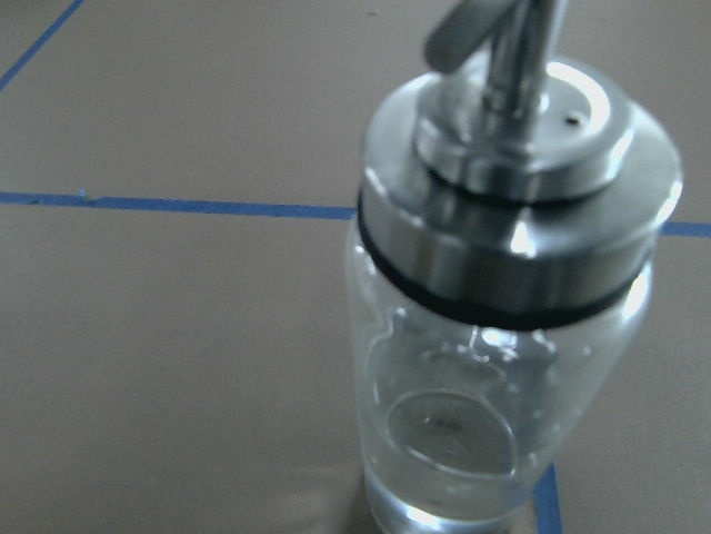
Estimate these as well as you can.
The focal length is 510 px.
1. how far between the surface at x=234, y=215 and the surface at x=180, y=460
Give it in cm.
Straight line: 14.6 cm.
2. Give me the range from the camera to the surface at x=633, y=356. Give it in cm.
About 24.2 cm.
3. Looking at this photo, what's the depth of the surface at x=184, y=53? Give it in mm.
434 mm or so.
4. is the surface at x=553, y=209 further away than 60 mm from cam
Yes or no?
Yes.
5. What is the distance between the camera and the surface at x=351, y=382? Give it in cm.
23.9 cm.
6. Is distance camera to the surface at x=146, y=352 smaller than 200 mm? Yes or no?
No.
